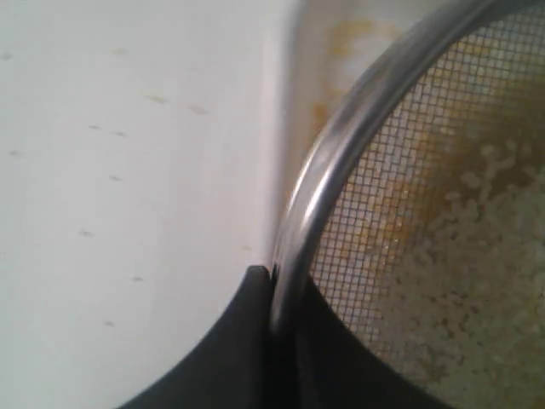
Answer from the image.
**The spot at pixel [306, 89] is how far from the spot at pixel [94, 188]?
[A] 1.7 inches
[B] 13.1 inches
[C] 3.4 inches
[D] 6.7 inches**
C

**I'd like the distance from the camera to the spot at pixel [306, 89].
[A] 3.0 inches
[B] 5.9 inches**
B

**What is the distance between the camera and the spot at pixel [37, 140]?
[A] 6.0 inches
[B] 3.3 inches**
A

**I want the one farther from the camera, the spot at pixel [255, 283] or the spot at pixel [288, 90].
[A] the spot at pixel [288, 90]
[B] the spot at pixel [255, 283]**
A

